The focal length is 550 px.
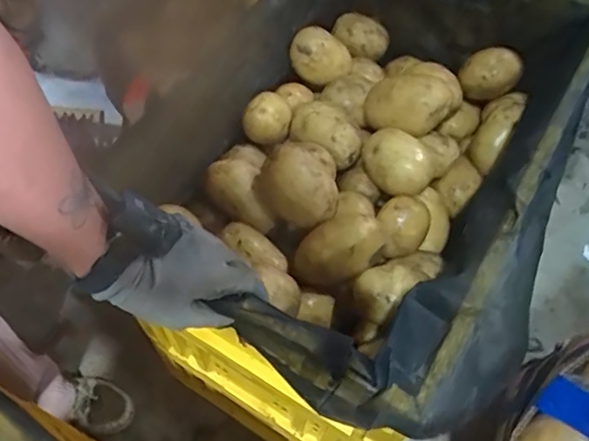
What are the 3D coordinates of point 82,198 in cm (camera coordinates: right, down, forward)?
(-16.7, -1.8, 42.2)

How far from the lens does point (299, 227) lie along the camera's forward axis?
0.664 metres

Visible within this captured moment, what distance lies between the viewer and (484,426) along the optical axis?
1026mm

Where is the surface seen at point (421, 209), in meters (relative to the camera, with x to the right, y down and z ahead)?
(0.154, -0.013, 0.680)

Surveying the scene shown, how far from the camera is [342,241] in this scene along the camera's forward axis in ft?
2.020

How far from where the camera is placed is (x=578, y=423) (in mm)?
610

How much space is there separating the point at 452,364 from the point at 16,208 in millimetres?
371

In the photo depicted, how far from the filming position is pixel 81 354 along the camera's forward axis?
3.668 feet

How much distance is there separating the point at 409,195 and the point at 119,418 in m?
0.691

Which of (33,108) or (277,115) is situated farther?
(277,115)

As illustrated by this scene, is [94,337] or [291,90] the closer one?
[291,90]

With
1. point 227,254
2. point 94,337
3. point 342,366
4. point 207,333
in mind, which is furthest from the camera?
point 94,337

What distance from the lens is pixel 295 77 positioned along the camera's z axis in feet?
2.722

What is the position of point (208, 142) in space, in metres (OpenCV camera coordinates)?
(-0.129, -0.116, 0.809)

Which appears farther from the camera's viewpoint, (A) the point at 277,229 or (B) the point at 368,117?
(B) the point at 368,117

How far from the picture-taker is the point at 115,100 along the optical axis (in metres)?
1.023

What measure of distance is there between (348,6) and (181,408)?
2.675 ft

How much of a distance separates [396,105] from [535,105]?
0.772 feet

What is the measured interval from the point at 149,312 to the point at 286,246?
244mm

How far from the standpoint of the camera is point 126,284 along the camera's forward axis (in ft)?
1.520

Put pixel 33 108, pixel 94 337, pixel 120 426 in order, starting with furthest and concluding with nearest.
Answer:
1. pixel 94 337
2. pixel 120 426
3. pixel 33 108

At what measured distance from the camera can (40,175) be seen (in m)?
0.381

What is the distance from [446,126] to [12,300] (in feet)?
3.136
